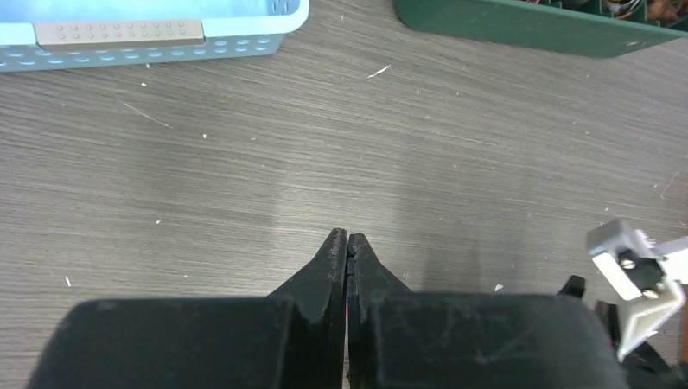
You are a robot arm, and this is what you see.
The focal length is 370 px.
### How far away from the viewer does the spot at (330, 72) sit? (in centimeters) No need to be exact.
32 cm

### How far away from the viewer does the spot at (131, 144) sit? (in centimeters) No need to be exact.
27 cm

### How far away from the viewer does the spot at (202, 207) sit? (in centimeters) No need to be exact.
29 cm

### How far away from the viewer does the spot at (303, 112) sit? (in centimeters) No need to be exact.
31 cm

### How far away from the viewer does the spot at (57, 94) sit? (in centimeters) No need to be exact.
26 cm

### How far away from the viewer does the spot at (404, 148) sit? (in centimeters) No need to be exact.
34 cm

